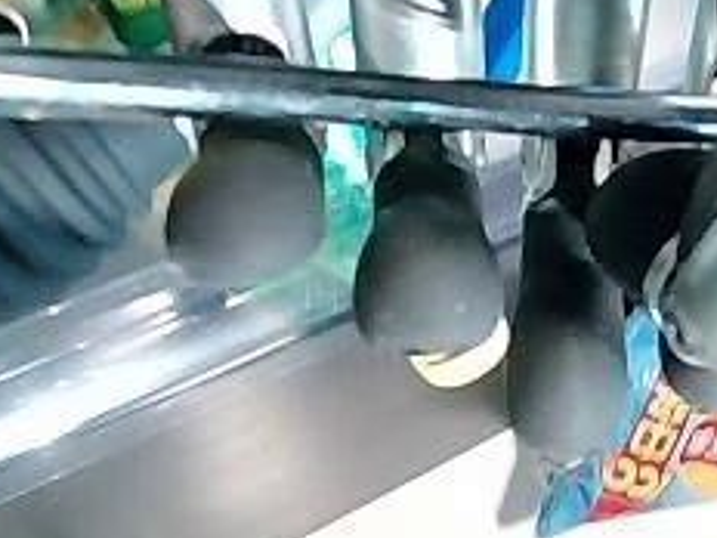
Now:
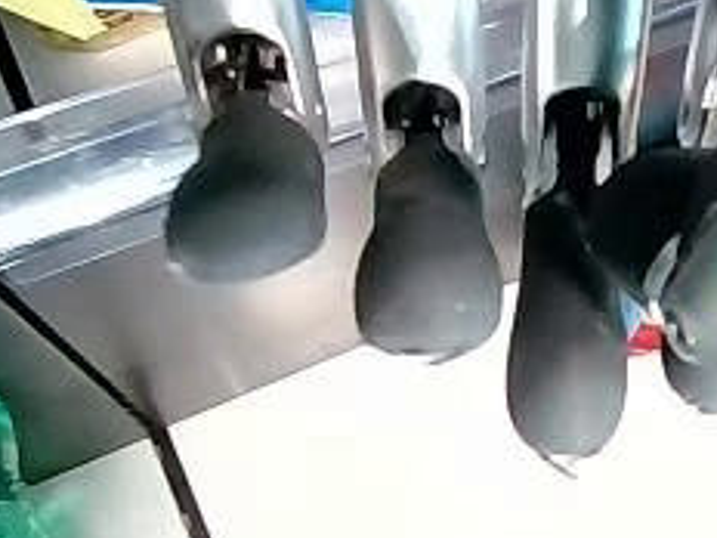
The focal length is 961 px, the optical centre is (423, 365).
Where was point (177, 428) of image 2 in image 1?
out of view
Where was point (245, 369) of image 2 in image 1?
out of view
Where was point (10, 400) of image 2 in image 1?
out of view
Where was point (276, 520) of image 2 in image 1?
out of view
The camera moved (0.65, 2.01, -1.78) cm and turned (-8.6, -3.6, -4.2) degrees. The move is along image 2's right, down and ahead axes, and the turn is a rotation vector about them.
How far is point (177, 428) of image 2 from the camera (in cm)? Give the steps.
Match in image 1: out of view, so can't triangulate
Depth by eye ≈ 55.3 cm
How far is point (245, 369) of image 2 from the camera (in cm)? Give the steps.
Match in image 1: out of view, so can't triangulate
Depth by eye ≈ 52.2 cm
